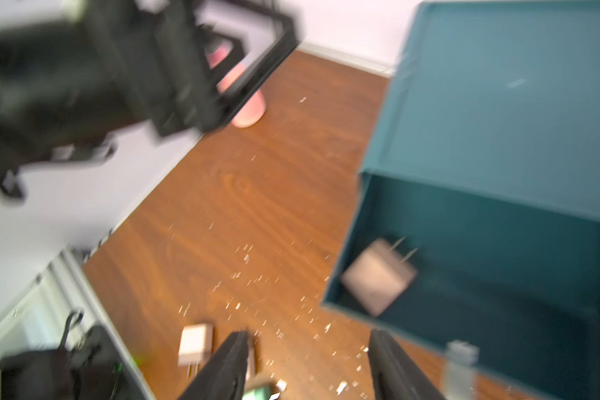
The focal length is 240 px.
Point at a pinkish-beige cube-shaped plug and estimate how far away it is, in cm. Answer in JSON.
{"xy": [379, 275], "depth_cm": 18.6}
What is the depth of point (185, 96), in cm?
11.3
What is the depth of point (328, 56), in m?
0.591
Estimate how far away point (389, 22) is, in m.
0.447
